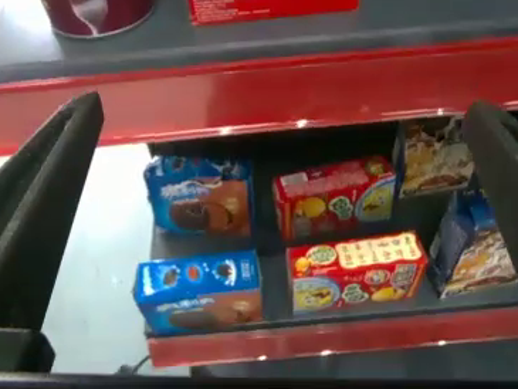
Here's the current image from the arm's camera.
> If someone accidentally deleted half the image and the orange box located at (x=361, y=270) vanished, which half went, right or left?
right
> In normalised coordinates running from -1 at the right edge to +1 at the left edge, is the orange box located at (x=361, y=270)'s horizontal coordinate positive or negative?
negative
